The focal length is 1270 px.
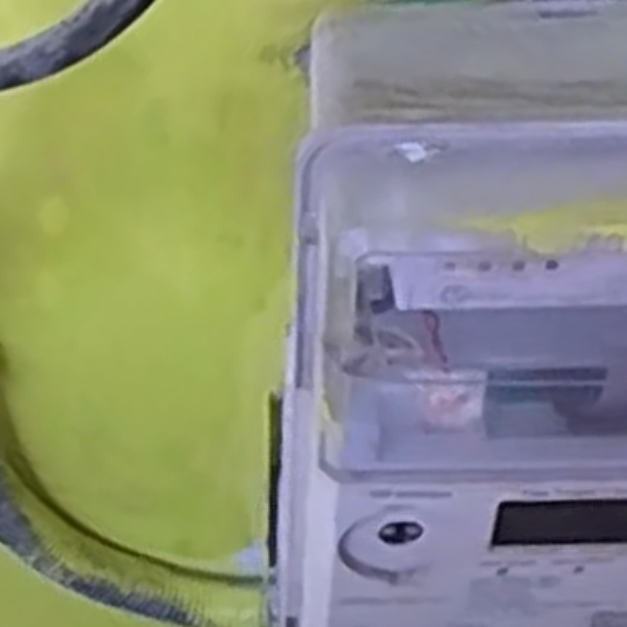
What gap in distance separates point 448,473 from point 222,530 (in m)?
0.200

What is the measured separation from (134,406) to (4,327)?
55 millimetres

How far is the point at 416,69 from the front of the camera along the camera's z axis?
11.48 inches

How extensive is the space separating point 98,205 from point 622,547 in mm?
171

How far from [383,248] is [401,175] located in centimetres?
1.8

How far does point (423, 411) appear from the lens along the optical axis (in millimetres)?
313

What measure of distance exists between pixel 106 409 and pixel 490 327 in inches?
6.95

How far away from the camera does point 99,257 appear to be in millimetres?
384

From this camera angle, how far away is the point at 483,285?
0.264 metres

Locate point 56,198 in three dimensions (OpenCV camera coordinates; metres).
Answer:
(-0.074, -0.033, 0.364)

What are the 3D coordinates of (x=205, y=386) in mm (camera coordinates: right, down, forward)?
(-36, 24, 428)

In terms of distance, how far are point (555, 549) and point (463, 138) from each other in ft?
0.405

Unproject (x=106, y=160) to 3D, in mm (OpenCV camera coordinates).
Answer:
(-58, -43, 351)

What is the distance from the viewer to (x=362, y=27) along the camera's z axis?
301mm

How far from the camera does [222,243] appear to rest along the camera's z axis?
0.378 metres

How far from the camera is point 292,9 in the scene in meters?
0.318

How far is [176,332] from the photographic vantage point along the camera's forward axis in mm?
409

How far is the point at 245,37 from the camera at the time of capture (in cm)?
32.2
